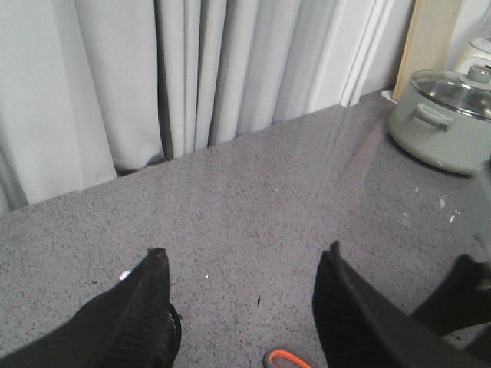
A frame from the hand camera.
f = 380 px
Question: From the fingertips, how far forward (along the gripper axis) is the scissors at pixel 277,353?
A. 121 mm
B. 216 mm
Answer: B

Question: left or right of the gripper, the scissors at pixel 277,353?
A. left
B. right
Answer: B

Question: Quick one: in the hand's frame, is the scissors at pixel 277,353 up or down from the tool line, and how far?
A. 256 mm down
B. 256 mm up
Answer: A

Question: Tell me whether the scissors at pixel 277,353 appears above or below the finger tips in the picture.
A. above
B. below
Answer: B

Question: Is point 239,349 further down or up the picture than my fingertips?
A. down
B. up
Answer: A

